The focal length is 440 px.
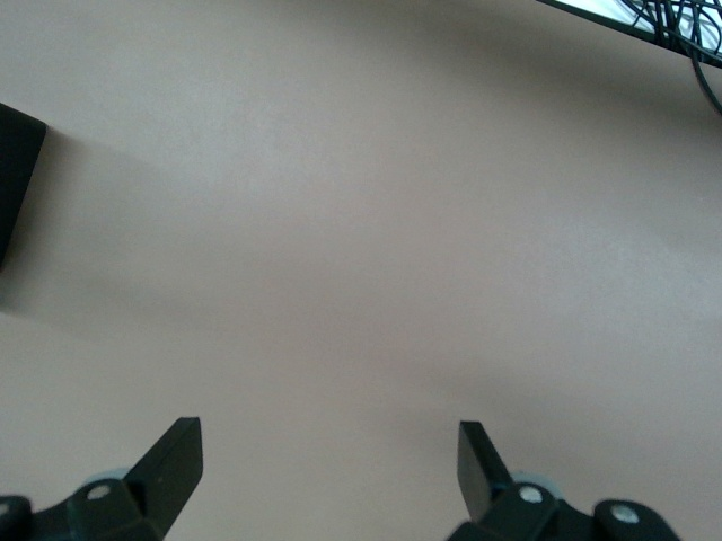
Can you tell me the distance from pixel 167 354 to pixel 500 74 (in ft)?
1.845

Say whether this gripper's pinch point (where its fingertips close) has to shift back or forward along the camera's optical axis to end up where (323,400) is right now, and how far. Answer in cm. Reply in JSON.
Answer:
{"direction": "forward", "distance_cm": 41.3}

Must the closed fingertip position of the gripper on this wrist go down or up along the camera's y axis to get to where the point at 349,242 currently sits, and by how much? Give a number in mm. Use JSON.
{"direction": "up", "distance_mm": 98}

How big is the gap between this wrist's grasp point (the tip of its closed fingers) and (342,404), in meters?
0.429

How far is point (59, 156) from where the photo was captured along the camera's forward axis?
0.565 metres

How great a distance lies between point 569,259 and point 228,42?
516 mm

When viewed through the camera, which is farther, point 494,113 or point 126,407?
point 126,407

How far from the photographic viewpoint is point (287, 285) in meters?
0.569

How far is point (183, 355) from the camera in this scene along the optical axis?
1.895 feet

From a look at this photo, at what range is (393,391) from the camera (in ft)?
1.884

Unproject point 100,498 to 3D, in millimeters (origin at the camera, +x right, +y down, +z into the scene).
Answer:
(-63, 55, 104)

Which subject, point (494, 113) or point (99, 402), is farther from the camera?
point (99, 402)

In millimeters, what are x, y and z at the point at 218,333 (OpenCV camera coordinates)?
(-192, 80, 575)

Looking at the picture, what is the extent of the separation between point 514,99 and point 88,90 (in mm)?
547

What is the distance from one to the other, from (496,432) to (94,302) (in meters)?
0.561

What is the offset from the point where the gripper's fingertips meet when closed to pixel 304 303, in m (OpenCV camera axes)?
(-0.067, -0.019, 0.406)

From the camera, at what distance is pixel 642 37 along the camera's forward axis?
542 mm

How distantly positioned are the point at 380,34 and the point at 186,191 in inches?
12.51

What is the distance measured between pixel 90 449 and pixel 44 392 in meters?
0.099

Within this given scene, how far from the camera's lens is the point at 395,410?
1.888ft

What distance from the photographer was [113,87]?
558mm

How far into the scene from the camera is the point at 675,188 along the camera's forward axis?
1.800 feet

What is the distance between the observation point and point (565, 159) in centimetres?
55.0

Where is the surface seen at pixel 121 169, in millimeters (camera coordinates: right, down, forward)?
(-316, -134, 564)
